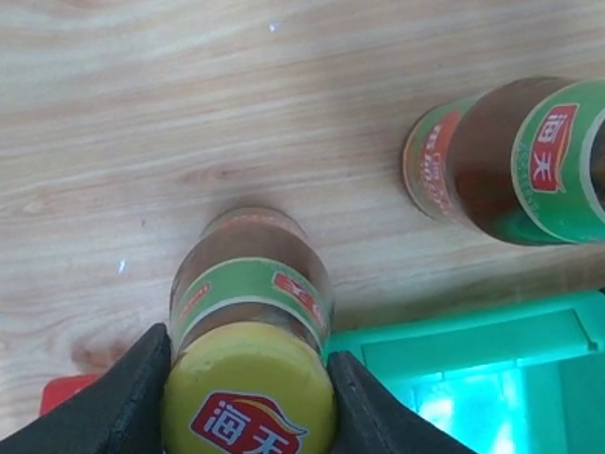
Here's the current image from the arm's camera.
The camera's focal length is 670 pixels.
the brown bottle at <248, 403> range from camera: 11.5 centimeters
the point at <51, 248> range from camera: 29.8 centimeters
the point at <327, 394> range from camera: 11.8 centimeters
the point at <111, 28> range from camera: 29.1 centimeters
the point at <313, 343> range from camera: 13.4 centimeters
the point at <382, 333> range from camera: 28.2 centimeters
